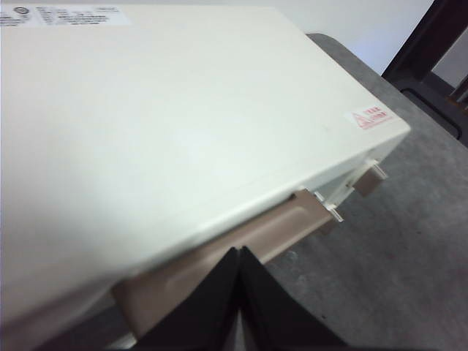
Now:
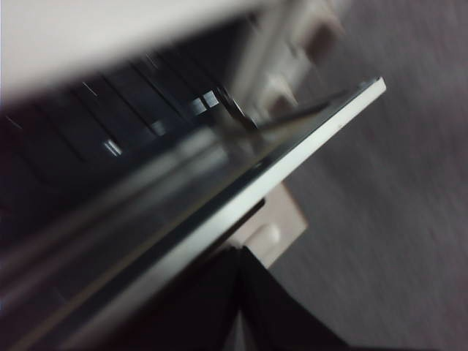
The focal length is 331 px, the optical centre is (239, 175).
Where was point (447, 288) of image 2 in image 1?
out of view
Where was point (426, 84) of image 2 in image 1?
[430, 218]
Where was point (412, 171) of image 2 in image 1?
[422, 292]
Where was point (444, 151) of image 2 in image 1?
[447, 278]
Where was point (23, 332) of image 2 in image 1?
out of view
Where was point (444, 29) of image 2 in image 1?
[442, 174]
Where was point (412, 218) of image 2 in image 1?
[423, 335]
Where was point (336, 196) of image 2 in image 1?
[360, 306]
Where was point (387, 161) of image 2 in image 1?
[401, 280]
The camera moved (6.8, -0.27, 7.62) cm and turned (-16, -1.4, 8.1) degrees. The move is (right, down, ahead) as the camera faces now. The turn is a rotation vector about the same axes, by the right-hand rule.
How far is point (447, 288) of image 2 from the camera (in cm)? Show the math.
In image 1: out of view, so can't triangulate
Estimated depth ≈ 33.1 cm
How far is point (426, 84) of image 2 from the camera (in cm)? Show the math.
In image 1: (430, 218)
Lens distortion: small
Without the rotation = (430, 218) rotated by (16, 1.4, -8.1) degrees = (441, 96)
Shift in x = 441 - 426 = 15 px
Pixels from centre = 441 - 239 = 202 px
Depth = (focal length · move right - pixels from centre · move ahead) / shift = (331 · 6.8 - 202 · 7.62) / 15 = (2250.8 - 1539.24) / 15 = 711.56 / 15 = 47.4 cm
